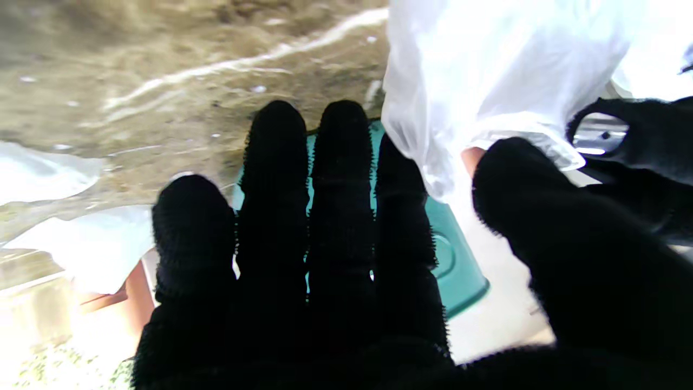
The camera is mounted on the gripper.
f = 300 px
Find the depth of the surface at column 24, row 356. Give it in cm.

Around 43.4 centimetres

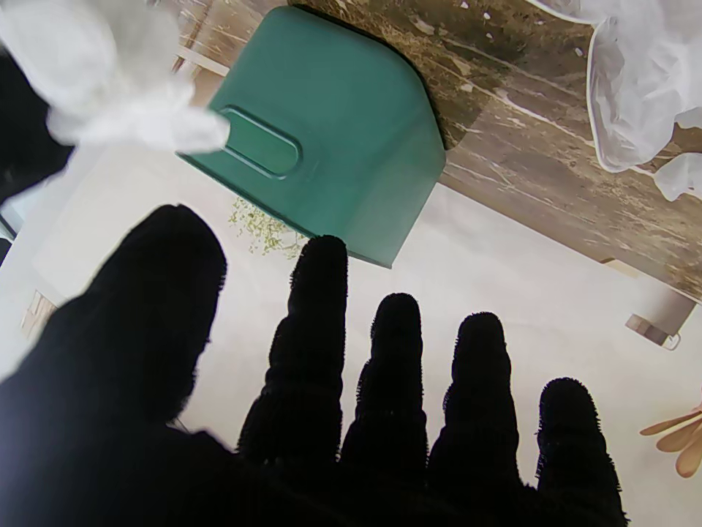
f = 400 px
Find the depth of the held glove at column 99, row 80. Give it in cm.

Around 16.3 centimetres

